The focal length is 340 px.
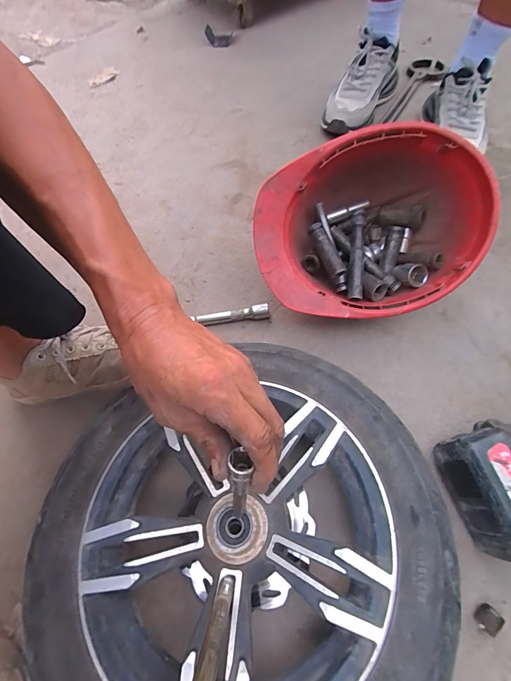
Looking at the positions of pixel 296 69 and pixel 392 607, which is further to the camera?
pixel 296 69

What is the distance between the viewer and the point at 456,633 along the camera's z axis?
262 mm

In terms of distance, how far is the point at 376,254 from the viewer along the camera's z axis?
1.632ft

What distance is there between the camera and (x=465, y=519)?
0.353m

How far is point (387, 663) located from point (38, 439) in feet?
1.398

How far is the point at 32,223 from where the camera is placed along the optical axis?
25.9cm

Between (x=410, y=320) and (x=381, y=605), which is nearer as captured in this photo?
(x=381, y=605)

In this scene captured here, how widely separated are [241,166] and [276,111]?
22.9 centimetres

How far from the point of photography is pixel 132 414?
359 millimetres

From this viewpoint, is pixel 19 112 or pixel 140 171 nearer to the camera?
pixel 19 112

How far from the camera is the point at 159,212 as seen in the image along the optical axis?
0.606 meters

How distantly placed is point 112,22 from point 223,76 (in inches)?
20.58

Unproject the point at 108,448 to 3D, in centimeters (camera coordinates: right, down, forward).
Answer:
(-14.9, 10.9, 34.7)

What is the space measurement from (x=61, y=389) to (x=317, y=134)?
2.225ft

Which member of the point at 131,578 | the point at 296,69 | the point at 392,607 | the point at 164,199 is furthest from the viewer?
the point at 296,69

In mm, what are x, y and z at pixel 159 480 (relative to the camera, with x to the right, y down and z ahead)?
(-115, 166, 411)

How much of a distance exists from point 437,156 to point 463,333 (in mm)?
237

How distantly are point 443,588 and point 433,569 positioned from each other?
1.4 cm

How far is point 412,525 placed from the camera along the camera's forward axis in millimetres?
292

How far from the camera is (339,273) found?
1.470ft

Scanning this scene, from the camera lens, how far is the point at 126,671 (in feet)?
0.892

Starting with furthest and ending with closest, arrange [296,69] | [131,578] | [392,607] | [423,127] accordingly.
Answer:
[296,69] → [423,127] → [131,578] → [392,607]

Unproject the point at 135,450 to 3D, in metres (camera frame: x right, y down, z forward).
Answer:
(-0.123, 0.112, 0.353)
